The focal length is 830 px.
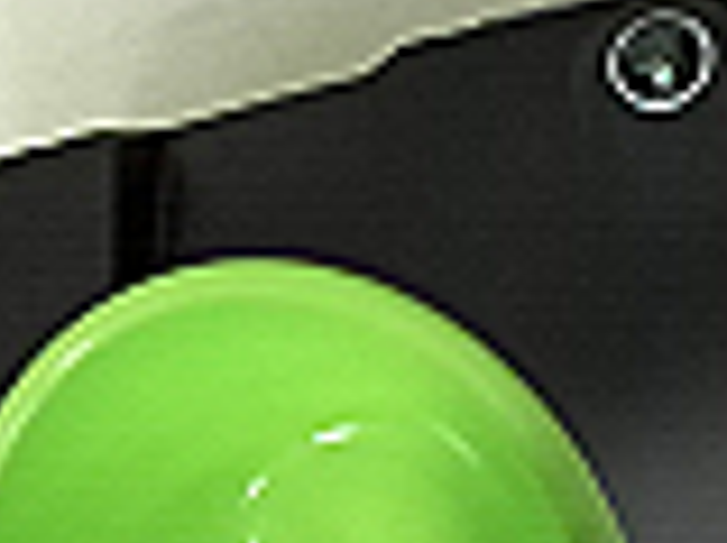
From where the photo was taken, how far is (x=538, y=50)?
1.504 feet

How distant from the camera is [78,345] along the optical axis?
0.525ft

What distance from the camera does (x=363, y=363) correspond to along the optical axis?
0.519ft

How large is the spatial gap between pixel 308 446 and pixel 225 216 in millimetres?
428

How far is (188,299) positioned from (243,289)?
0.011 metres

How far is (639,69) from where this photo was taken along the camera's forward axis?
1.397ft

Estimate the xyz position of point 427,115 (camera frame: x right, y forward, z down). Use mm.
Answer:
(38, 481, -91)

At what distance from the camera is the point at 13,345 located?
59.6 centimetres

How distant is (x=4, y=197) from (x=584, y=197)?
419 mm

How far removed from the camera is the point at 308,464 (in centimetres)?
17.5

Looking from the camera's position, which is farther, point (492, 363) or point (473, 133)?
point (473, 133)

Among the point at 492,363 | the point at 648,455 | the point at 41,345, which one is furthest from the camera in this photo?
the point at 41,345

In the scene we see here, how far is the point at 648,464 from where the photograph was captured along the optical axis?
15.60 inches

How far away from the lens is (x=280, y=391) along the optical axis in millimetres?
167

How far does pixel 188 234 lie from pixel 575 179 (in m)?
0.286

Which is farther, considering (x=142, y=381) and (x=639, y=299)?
(x=639, y=299)

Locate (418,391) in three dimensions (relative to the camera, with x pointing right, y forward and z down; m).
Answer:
(0.011, 0.157, 0.023)

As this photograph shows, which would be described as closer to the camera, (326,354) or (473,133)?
(326,354)

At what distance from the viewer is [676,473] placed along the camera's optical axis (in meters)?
0.389

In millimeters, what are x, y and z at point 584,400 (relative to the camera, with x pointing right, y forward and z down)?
(113, 416, 66)

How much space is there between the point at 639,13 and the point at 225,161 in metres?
0.303

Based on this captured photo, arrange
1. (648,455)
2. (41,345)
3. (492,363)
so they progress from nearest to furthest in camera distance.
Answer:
(492,363)
(648,455)
(41,345)

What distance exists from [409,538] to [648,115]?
12.70 inches
